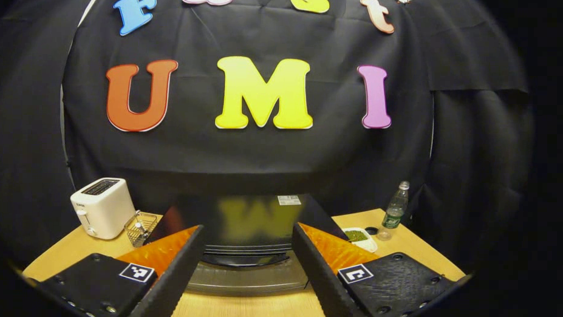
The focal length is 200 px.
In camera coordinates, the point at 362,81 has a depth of 0.668 meters.
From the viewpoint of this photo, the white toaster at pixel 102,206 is 0.332 meters away.
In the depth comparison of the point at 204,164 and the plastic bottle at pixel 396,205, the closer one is the plastic bottle at pixel 396,205.
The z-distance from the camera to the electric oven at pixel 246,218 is 0.320 meters.
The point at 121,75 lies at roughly 0.471 meters from the camera.
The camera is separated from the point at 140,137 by 0.537 meters.
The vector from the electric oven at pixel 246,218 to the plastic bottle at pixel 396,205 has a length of 0.398 meters.
